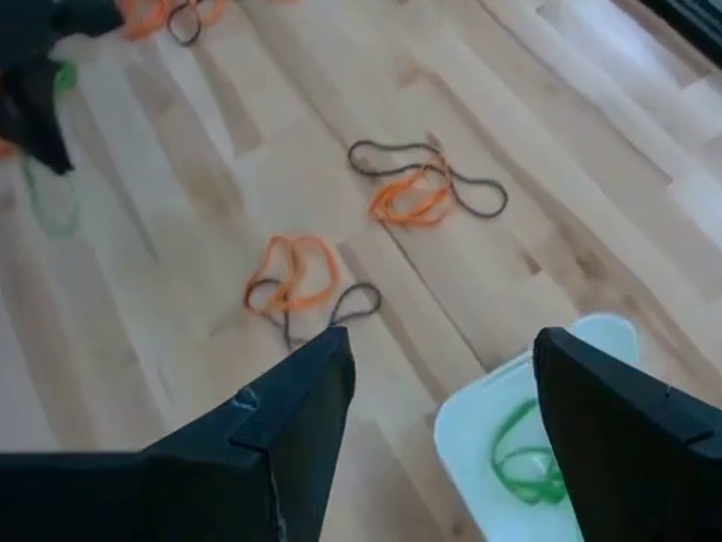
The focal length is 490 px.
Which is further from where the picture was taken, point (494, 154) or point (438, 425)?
point (494, 154)

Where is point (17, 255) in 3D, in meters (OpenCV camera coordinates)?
(-0.297, -0.014, 0.451)

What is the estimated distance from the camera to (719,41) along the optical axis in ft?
1.420

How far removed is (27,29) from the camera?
316 mm

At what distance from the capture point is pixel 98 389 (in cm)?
39.4

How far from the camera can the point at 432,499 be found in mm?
334

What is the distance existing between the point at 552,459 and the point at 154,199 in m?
0.393

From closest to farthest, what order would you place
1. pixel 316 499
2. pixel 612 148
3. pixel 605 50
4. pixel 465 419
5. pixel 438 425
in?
pixel 316 499, pixel 438 425, pixel 465 419, pixel 612 148, pixel 605 50

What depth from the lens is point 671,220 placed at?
38.7 centimetres

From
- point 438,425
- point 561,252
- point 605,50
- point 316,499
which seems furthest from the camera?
point 605,50

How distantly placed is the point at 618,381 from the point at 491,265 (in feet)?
1.067

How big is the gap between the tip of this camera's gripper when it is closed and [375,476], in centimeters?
26.8

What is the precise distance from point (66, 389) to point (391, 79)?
38.7 cm

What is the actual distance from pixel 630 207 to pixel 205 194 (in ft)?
1.220

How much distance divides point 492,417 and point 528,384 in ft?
0.119

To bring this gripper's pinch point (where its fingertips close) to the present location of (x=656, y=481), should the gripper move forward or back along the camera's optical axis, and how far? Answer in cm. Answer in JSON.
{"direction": "back", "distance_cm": 4.6}

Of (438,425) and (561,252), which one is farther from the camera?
(561,252)

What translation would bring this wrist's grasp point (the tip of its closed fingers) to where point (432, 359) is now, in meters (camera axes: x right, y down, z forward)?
(0.034, 0.049, 0.262)

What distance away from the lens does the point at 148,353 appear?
0.400 meters

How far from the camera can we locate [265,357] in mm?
387

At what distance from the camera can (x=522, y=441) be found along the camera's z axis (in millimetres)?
334

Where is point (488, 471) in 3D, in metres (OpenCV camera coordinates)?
(0.088, 0.138, 0.330)

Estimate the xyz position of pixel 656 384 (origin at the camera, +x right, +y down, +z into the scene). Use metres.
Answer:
(0.046, 0.018, 0.073)

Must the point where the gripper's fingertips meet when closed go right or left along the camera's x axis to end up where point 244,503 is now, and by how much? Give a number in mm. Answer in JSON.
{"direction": "left", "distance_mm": 32}

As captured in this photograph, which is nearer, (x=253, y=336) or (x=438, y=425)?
(x=438, y=425)

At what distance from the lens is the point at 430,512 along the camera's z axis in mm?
331
